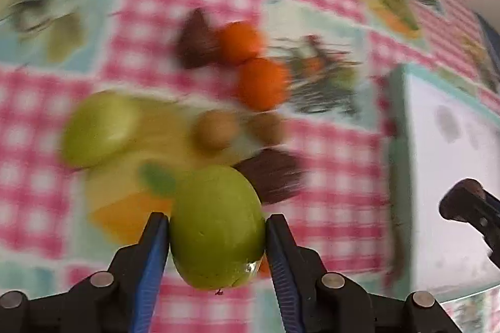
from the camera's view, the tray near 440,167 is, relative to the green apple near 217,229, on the right.
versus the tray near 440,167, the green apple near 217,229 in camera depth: closer
